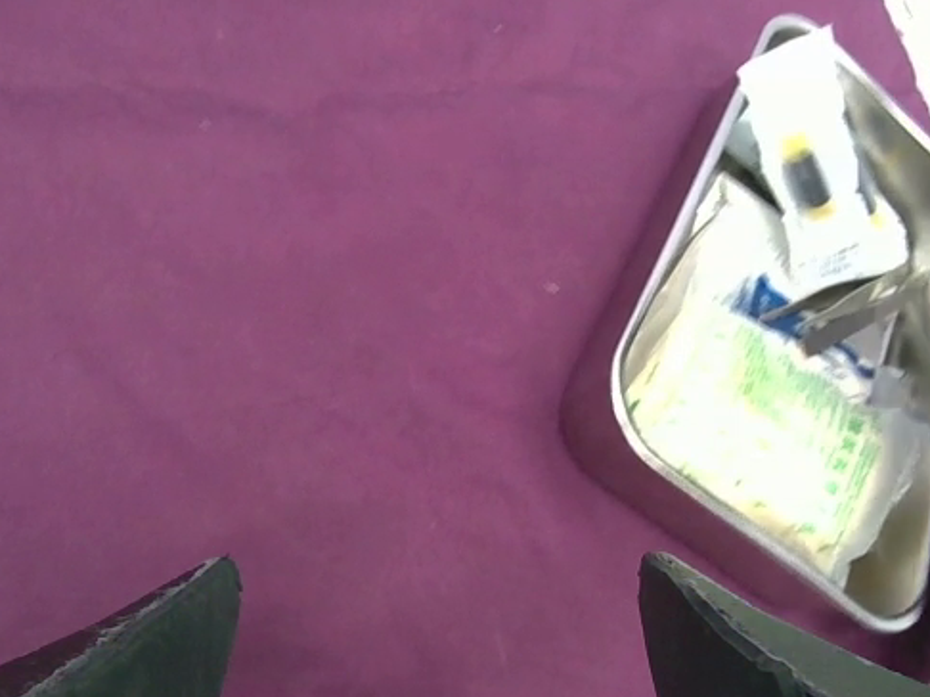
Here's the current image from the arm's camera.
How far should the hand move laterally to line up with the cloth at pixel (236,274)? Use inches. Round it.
3 to the left
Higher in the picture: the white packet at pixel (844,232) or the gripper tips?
the white packet at pixel (844,232)
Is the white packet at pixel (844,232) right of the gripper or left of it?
right
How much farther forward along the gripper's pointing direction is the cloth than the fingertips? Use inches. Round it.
5
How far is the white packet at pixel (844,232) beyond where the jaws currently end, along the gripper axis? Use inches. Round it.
9
